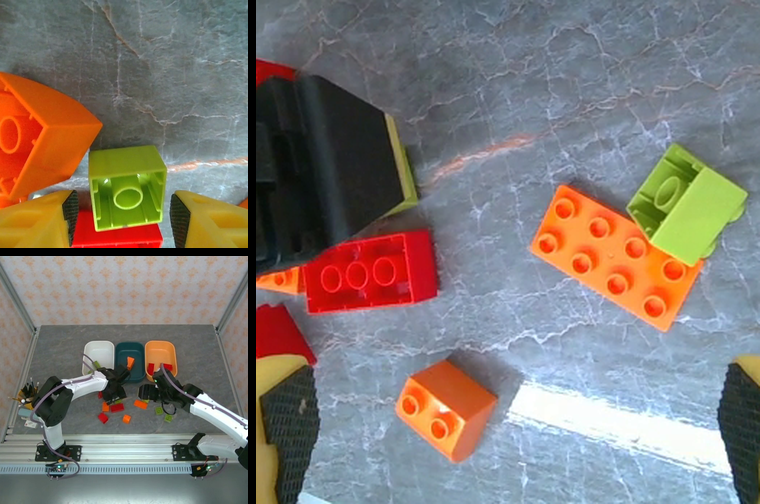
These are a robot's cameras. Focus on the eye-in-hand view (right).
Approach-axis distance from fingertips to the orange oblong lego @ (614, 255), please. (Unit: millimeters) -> 115 millimeters
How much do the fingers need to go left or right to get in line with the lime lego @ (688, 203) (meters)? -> 0.056 meters to the right
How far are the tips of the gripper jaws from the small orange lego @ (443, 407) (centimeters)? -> 15.3 centimeters
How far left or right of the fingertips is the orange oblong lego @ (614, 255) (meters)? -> 0.038 meters to the right
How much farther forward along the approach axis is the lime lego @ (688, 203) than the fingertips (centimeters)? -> 9.4 centimeters
